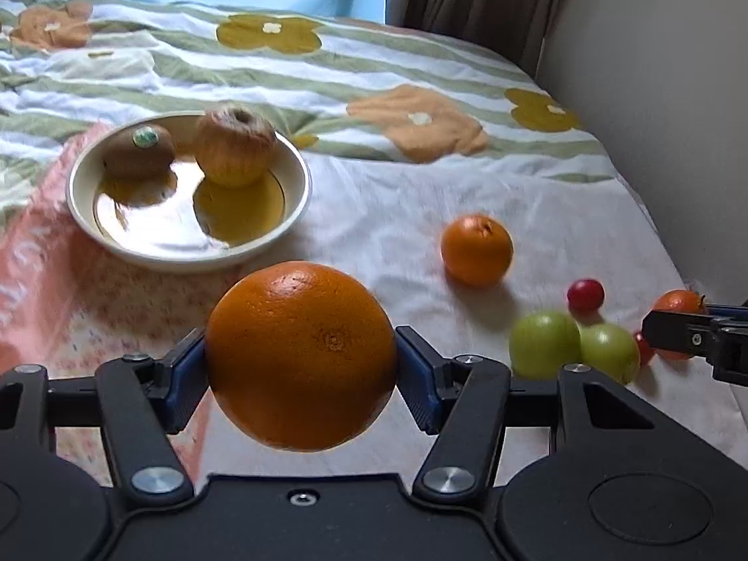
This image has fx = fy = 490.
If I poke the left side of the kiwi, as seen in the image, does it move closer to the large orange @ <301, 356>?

yes

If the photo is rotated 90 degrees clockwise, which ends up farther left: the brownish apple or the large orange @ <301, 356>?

the large orange

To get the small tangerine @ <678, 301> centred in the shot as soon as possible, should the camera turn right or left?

right

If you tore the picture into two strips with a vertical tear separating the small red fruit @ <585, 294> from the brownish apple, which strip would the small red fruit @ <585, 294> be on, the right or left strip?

right

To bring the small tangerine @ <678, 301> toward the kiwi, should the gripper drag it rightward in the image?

no

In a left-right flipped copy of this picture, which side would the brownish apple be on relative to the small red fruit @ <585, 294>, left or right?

right

